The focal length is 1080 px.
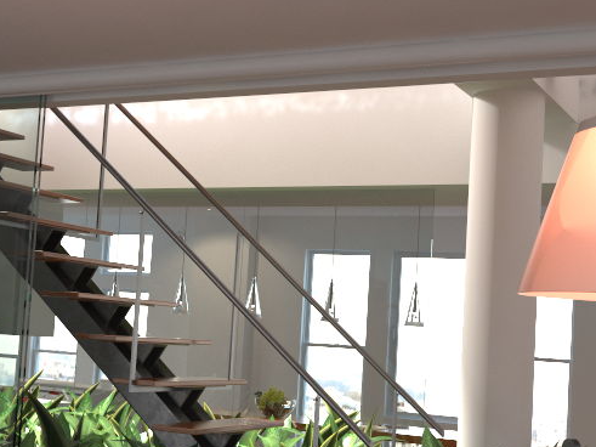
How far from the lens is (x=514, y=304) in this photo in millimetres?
4877

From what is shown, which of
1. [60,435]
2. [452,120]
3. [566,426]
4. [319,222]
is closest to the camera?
[60,435]

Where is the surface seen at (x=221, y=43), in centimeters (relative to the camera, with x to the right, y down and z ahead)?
(-26, -60, 359)

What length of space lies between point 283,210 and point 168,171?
793 mm

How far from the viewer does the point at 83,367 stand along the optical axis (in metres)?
6.98

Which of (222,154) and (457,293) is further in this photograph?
(457,293)

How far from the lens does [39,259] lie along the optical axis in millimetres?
4662

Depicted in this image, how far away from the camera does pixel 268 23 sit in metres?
3.34

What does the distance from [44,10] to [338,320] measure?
3.34 metres

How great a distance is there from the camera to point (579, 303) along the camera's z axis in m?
10.2

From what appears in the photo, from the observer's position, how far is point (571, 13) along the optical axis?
3.12 meters

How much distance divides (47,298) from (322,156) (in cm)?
211

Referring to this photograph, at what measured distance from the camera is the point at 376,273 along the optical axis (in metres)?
6.18

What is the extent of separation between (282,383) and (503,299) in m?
1.89

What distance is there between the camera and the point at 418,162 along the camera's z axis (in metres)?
6.00

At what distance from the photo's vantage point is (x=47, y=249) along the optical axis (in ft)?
16.3

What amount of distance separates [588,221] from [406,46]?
2.16m

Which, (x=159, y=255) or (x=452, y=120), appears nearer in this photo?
(x=452, y=120)

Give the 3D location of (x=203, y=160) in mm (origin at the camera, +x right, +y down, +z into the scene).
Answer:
(-583, -384, 6600)

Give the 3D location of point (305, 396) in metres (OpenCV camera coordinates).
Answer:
(0.04, 1.01, 6.28)

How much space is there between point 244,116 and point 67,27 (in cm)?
306

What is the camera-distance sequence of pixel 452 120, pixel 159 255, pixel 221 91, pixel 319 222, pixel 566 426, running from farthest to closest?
pixel 566 426 → pixel 159 255 → pixel 319 222 → pixel 452 120 → pixel 221 91
